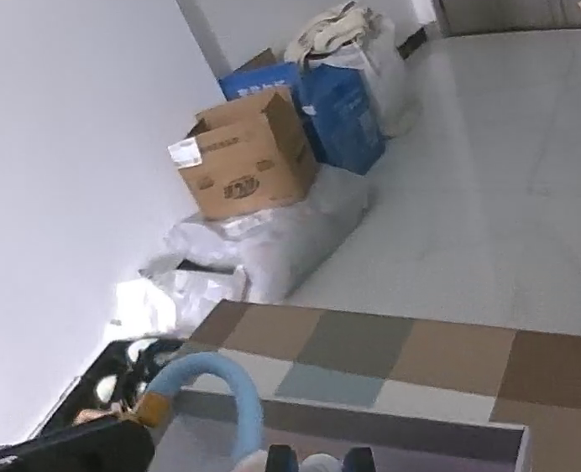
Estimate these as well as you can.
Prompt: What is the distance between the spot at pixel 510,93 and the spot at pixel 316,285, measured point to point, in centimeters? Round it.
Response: 99 cm

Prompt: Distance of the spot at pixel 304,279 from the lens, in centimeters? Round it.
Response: 112 cm

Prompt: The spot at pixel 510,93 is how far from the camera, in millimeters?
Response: 1555 mm

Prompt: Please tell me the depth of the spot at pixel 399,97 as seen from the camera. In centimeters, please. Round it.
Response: 154 cm

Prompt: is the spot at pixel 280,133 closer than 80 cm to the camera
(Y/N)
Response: N

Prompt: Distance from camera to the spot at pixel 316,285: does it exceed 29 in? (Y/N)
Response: Y

